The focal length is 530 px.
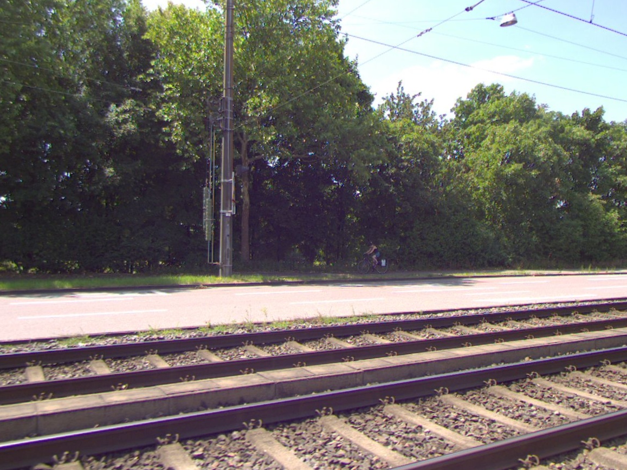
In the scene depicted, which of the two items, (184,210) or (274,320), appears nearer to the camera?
(274,320)

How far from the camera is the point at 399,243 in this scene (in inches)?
1195

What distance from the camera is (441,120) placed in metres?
33.8

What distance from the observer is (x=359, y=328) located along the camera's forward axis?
8.36 m

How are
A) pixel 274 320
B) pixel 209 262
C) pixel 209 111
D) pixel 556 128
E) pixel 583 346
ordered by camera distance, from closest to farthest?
pixel 583 346, pixel 274 320, pixel 209 111, pixel 209 262, pixel 556 128

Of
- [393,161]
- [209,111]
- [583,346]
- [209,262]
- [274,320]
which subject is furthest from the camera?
[393,161]

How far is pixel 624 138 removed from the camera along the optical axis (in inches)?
1540

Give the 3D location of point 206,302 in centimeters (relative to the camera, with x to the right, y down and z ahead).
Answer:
(-238, 146, 1187)

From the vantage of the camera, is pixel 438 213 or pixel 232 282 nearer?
pixel 232 282

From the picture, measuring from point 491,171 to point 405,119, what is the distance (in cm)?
676

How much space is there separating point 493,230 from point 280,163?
555 inches

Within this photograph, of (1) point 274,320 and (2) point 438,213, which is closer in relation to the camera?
(1) point 274,320

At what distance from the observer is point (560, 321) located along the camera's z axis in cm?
873

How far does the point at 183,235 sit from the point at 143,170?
395cm

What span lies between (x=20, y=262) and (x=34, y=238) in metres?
6.16

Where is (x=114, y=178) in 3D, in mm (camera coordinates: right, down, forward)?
(-8750, -2391, 23254)

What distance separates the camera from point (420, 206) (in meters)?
31.2

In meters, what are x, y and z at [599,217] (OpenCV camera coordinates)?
(19.28, -1.09, 36.38)

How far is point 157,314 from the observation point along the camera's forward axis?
9.80 m

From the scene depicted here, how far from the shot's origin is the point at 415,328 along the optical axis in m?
8.59

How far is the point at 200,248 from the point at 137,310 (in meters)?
16.4

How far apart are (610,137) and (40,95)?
36.8m

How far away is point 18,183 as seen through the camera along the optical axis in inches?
862
